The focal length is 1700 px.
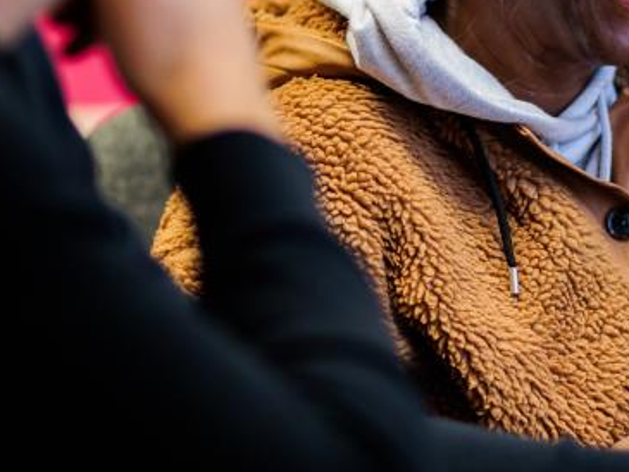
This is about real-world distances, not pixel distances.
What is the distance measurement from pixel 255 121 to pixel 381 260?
1.81ft

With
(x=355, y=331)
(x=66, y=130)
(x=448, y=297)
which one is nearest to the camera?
(x=355, y=331)

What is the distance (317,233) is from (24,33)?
218 mm

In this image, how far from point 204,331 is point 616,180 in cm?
91

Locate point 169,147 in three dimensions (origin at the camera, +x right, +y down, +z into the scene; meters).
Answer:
(-0.07, -0.05, 0.87)

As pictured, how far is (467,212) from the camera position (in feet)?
4.80

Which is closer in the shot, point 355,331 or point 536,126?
point 355,331

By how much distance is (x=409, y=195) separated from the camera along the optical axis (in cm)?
141

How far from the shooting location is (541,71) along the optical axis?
157 centimetres

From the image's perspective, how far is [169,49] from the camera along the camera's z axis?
2.85ft

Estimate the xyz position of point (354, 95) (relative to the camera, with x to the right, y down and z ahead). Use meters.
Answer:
(0.03, -0.12, 1.47)

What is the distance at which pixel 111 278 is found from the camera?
72 centimetres

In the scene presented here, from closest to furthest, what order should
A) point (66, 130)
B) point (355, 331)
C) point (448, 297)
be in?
point (355, 331) → point (66, 130) → point (448, 297)

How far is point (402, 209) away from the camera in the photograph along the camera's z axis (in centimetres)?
140

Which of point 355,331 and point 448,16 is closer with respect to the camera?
point 355,331

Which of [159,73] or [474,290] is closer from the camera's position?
[159,73]

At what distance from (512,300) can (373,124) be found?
19 centimetres

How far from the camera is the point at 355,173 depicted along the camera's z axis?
1416 mm

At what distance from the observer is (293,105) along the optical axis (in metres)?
1.48

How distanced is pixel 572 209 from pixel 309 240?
28.6 inches

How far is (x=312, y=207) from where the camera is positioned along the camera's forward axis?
2.72 ft

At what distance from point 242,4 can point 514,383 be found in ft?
1.87

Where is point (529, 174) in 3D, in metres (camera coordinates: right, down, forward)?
(0.19, -0.05, 1.50)
